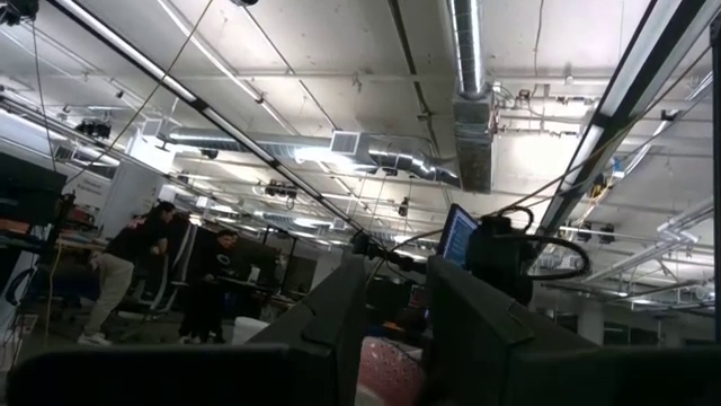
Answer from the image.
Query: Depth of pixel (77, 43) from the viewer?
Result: 356.4 cm.
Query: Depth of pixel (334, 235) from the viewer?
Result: 534.9 cm.
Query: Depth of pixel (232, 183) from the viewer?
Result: 555.3 cm.
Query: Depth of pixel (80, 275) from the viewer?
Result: 345.4 cm.
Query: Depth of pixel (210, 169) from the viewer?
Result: 560.1 cm.
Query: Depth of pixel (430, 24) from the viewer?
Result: 247.1 cm.
